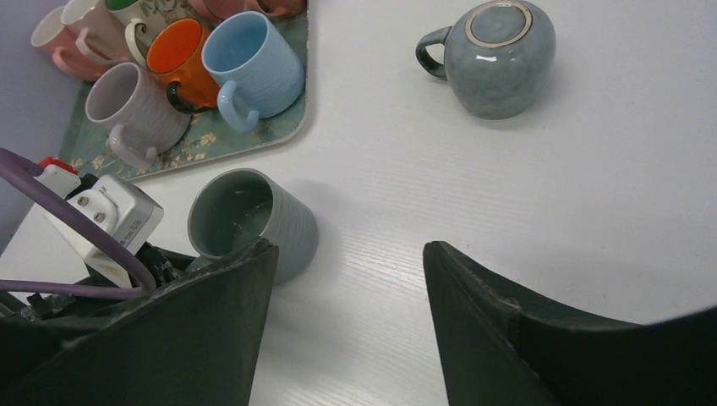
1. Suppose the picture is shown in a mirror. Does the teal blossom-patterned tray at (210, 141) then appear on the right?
yes
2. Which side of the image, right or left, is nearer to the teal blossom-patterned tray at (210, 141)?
left
